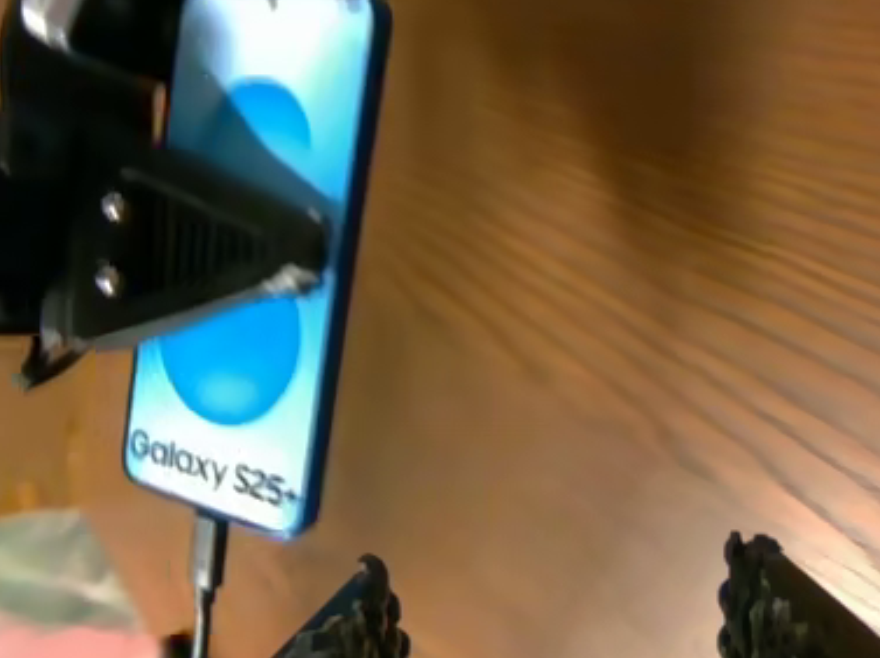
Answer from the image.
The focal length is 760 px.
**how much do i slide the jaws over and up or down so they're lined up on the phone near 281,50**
7.2 cm to the left; 5.8 cm up.

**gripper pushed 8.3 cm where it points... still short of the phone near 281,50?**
Yes.

